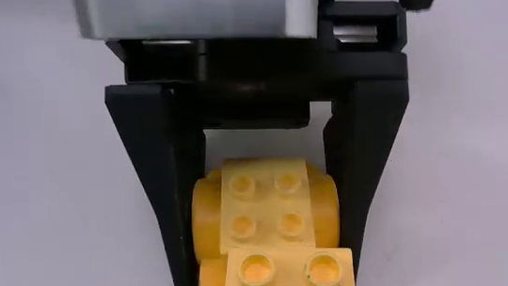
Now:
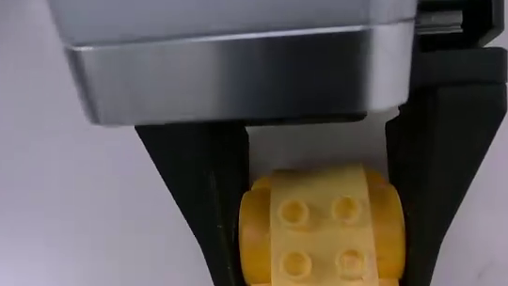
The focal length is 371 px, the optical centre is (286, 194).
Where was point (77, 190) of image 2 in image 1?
[13, 201]
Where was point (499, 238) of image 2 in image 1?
[402, 236]
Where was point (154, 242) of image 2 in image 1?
[92, 247]
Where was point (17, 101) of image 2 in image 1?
out of view
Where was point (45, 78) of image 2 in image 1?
out of view
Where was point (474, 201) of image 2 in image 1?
[381, 208]
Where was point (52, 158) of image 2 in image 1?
out of view
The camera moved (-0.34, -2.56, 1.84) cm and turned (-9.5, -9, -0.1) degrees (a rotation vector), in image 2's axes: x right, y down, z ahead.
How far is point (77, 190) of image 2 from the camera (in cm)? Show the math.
In image 1: (13, 201)
Lens distortion: small
Corrected for the turn = (13, 201) rotated by (9.5, 9, 0.1) degrees = (92, 141)
Parallax in y = 141 - 190 = -49 px
Pixels from centre = 141 - 194 = -53 px
Depth = (focal length * move down - pixels from centre * move ahead) / parallax = (371 * (-2.56) - (-53) * 1.84) / (-49) = (-949.76 - (-97.52)) / (-49) = -852.24 / (-49) = 17.4 cm
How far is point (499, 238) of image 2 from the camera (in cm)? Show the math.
In image 1: (402, 236)
Lens distortion: small
Corrected for the turn = (402, 236) rotated by (9.5, 9, 0.1) degrees = (469, 175)
Parallax in y = 175 - 238 = -63 px
Pixels from centre = 175 - 194 = -19 px
Depth = (focal length * move down - pixels from centre * move ahead) / parallax = (371 * (-2.56) - (-19) * 1.84) / (-63) = (-949.76 - (-34.96)) / (-63) = -914.8 / (-63) = 14.5 cm
